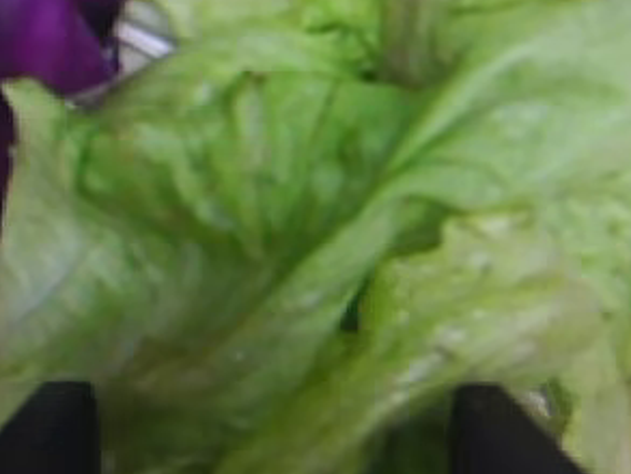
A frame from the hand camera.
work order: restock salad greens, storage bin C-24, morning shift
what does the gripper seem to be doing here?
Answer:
it looks like it's reaching in to pick up some leafy greens.
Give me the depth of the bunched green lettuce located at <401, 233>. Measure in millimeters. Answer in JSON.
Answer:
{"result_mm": 111}
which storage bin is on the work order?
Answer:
the work order lists storage bin C-24.
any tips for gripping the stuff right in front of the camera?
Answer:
pinch the leaves gently so they don't tear or get crushed.
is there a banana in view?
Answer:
no, there's no banana in view.
